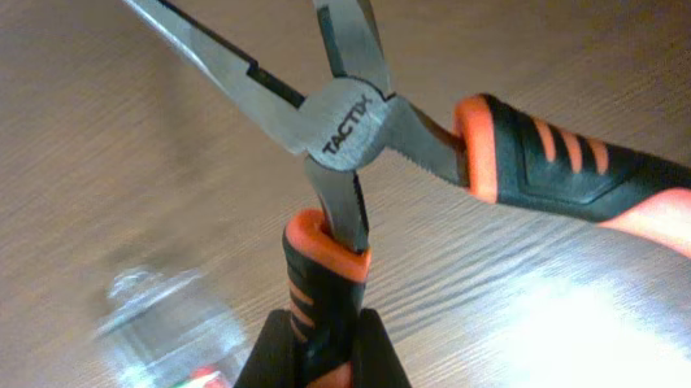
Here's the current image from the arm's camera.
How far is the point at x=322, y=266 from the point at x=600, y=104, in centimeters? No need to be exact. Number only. 21
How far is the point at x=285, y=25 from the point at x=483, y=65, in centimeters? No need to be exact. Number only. 11
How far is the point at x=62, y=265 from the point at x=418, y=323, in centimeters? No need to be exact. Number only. 22
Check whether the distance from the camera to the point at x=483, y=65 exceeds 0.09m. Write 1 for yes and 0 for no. 1
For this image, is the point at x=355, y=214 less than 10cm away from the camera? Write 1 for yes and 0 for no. 1
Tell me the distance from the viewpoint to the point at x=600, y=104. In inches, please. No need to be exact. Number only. 9
